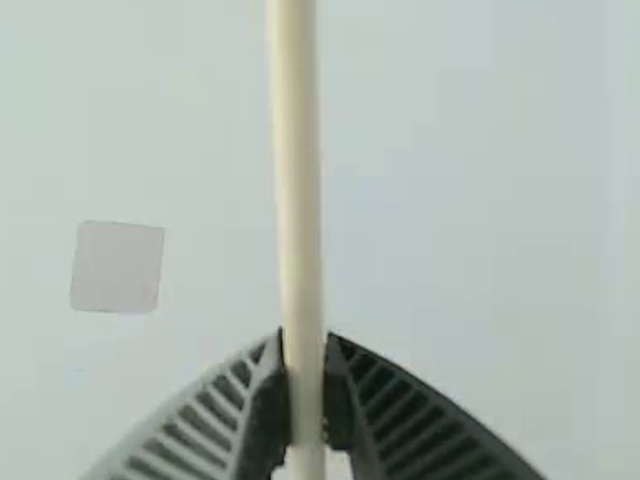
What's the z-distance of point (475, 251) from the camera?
0.557m
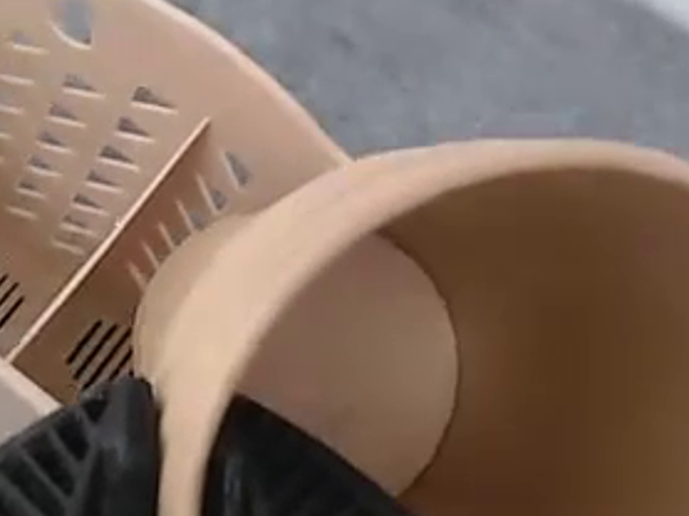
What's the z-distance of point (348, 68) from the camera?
0.411m
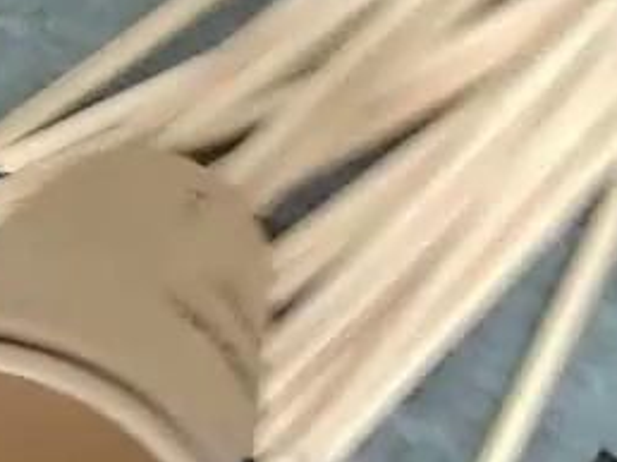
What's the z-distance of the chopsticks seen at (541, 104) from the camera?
0.214m
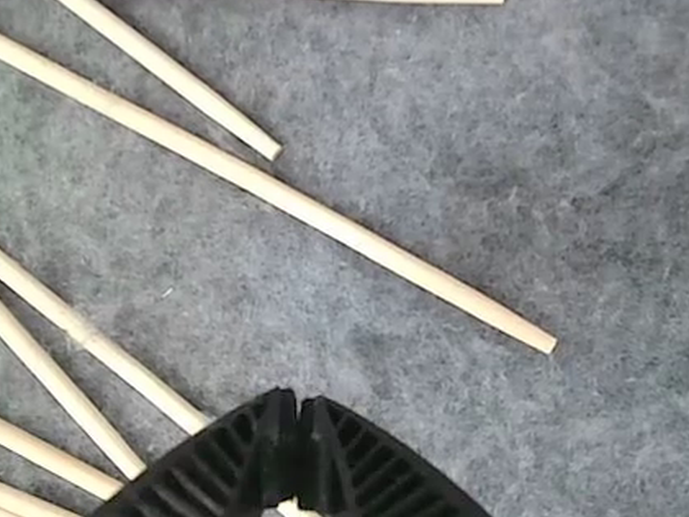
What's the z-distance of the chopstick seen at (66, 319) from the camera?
0.188m
